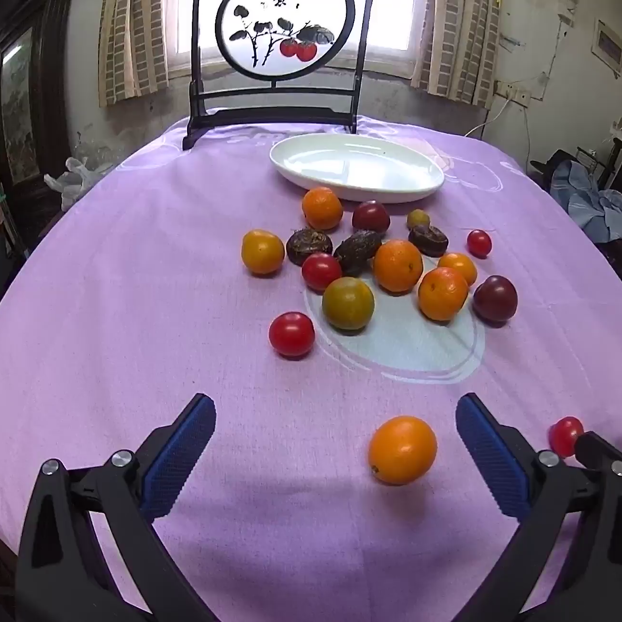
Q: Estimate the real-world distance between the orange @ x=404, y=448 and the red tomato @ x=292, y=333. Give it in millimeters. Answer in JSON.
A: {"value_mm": 97}
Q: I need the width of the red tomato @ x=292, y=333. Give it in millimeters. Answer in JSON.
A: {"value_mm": 30}
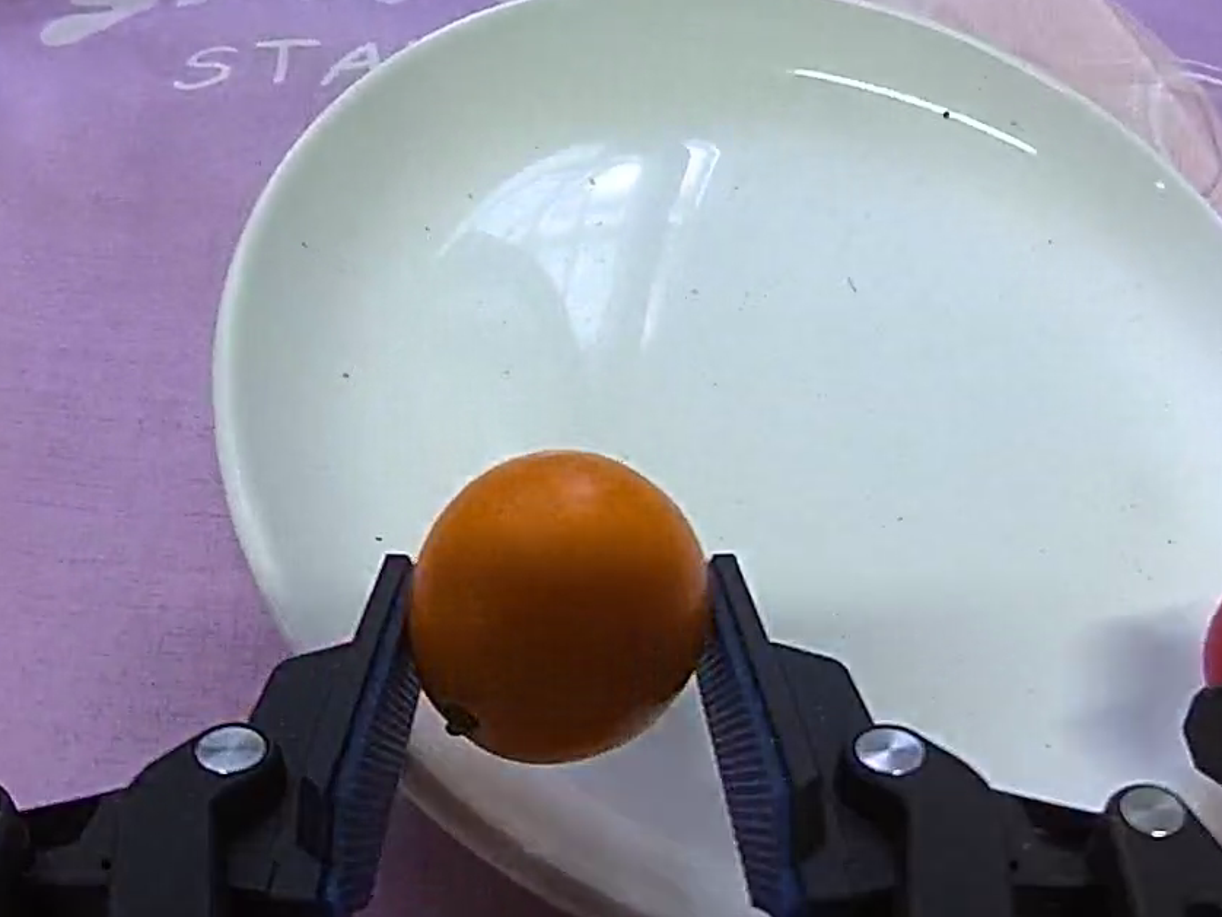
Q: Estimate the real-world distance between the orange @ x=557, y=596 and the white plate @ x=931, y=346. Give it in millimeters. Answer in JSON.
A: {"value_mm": 141}
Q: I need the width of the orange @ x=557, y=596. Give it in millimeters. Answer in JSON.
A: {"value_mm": 35}
